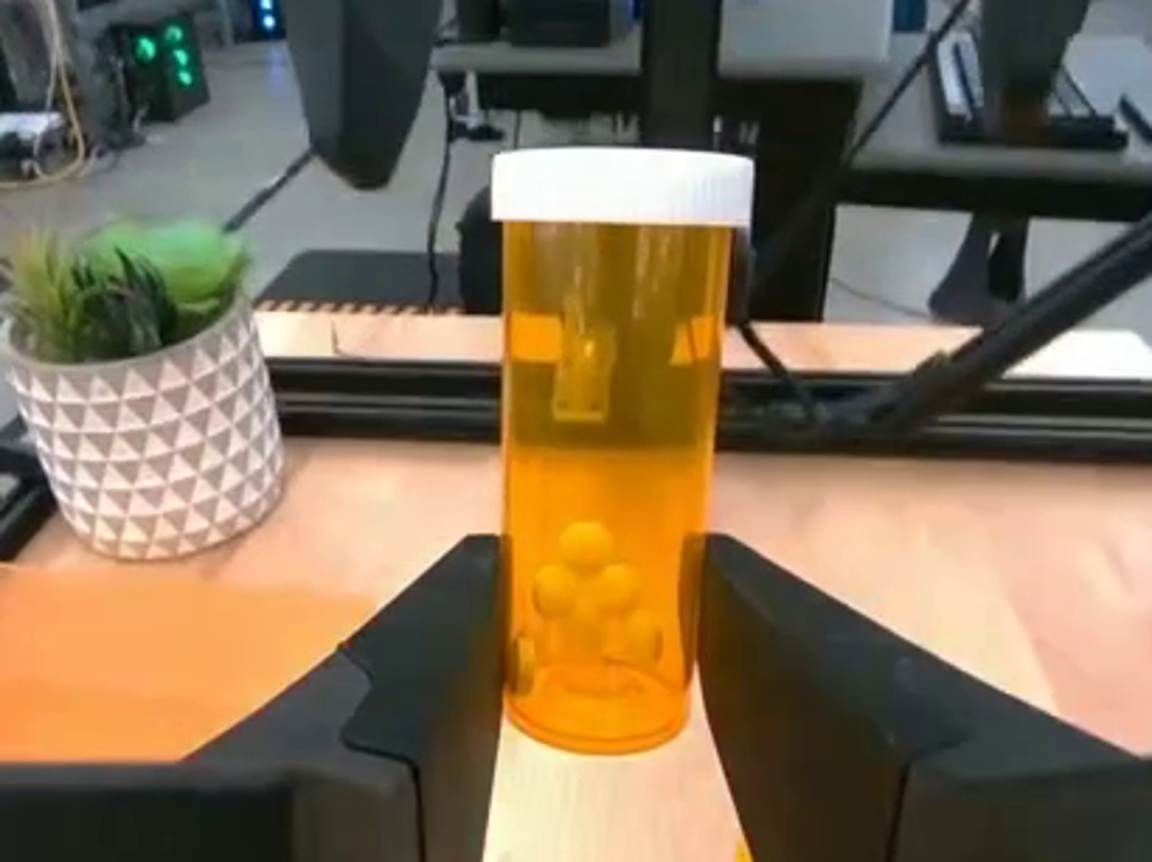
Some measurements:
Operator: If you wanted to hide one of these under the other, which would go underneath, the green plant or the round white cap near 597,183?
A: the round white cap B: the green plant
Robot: A
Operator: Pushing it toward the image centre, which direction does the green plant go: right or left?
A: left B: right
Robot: B
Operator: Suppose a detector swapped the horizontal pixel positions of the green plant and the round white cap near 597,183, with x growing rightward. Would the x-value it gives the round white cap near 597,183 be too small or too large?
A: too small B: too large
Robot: A
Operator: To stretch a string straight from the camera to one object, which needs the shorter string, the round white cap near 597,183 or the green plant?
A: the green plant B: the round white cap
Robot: B
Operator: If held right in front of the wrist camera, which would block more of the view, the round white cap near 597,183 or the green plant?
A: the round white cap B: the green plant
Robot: B
